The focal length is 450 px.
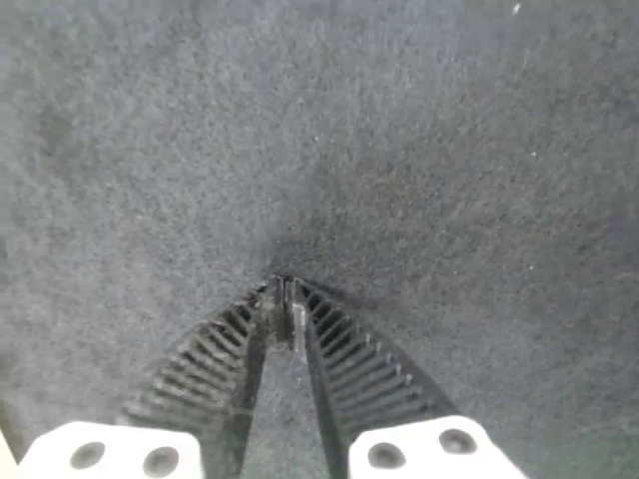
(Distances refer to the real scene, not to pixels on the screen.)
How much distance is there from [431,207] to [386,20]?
0.140 ft

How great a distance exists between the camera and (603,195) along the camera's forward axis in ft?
0.347

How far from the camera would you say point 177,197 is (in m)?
0.111

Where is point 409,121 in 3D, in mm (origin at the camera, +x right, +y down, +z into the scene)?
(22, -25, 103)

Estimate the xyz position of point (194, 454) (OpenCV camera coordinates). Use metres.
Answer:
(-0.018, 0.034, 0.070)

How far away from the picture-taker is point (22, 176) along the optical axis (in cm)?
11.2

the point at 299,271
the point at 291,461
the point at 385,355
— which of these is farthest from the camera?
the point at 291,461

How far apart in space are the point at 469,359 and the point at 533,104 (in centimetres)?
6.6

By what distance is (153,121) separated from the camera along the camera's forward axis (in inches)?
4.17

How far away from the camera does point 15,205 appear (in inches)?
4.49

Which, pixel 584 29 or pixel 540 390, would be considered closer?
pixel 584 29

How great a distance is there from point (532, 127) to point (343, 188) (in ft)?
0.145

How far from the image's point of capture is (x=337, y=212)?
110mm

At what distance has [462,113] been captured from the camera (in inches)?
4.02

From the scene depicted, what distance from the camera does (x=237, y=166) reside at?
4.26 inches

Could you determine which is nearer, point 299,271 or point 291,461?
point 299,271

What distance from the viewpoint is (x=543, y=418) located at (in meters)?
0.125

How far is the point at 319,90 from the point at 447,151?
0.106ft

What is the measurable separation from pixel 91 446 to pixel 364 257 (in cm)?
6.9

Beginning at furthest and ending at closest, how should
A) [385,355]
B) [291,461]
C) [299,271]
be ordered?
[291,461] → [299,271] → [385,355]

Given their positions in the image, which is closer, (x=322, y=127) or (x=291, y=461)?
(x=322, y=127)

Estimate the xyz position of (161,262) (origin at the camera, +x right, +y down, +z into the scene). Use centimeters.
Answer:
(-3.9, 0.8, 11.6)
